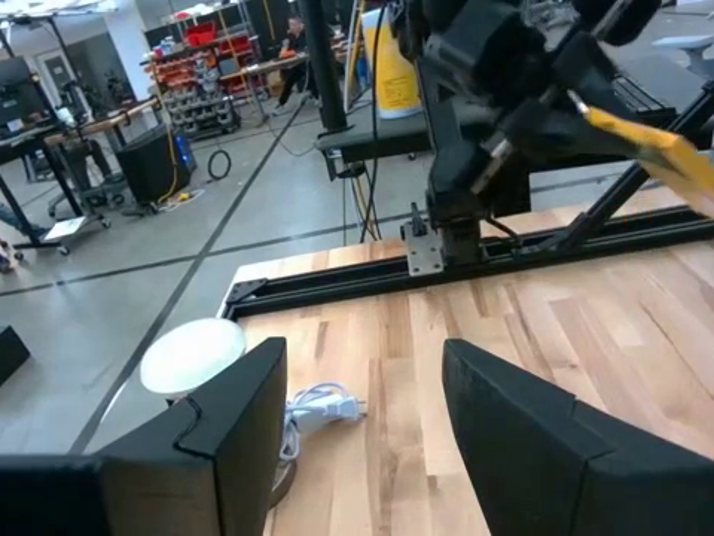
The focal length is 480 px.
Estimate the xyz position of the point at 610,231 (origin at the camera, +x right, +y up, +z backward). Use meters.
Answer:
(0.366, 0.053, -0.725)

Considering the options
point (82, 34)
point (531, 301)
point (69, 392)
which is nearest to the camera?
point (531, 301)

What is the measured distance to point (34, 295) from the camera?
320.6 cm

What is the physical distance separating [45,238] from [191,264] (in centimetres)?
169.2

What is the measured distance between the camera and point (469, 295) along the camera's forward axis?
0.679 meters

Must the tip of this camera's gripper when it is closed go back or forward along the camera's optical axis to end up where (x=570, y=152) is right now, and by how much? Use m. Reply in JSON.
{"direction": "forward", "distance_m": 0.231}

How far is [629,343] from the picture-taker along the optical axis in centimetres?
53.9

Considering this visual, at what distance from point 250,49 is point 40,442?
14.977 feet

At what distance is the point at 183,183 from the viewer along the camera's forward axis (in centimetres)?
452.7

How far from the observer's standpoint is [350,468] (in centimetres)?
46.9

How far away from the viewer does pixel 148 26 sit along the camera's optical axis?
202.08 inches

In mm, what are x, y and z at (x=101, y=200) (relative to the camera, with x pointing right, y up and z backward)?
(-2418, 642, -4384)

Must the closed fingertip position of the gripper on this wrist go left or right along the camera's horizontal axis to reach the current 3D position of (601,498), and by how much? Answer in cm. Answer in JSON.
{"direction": "right", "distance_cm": 2.6}

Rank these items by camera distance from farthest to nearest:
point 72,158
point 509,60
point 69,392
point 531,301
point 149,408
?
1. point 72,158
2. point 69,392
3. point 149,408
4. point 531,301
5. point 509,60

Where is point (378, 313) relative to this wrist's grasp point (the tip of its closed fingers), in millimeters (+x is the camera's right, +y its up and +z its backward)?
(27, -44, -578)

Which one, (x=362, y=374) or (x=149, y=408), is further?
(x=149, y=408)

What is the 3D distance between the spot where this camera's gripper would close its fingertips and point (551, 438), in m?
0.050

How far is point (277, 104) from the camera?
5999 millimetres

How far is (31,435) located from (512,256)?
2.174m

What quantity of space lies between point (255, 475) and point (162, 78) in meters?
5.810

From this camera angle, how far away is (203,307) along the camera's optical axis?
2.569m

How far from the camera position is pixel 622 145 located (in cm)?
30.9

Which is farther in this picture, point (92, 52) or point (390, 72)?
point (92, 52)

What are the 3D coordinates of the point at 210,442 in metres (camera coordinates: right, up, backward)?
(-0.019, -0.022, -0.060)

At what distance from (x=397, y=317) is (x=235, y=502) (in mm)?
606

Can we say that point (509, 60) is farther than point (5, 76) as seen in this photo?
No

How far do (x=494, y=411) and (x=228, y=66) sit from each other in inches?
228.41
